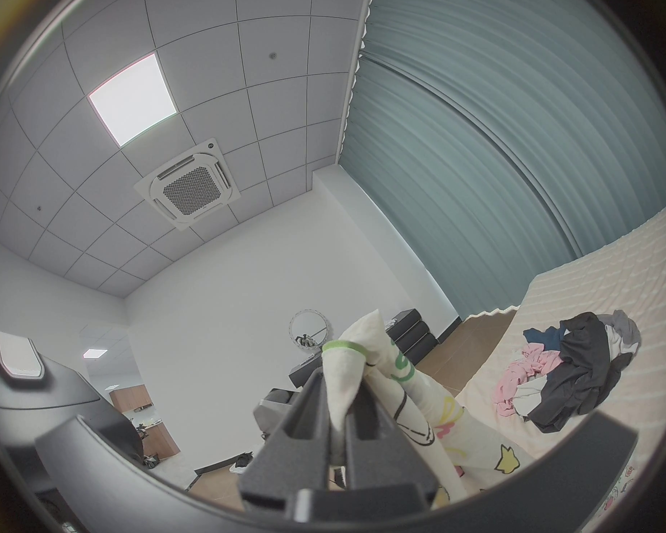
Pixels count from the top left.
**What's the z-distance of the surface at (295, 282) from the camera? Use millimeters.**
About 2456 mm

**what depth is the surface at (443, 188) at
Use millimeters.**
About 1530 mm

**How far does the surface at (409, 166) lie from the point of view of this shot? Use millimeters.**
About 1721 mm

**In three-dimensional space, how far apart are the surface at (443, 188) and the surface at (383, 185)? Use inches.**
About 33.4 in

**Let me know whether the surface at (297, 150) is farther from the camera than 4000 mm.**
No

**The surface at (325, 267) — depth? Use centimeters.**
About 257.1 cm

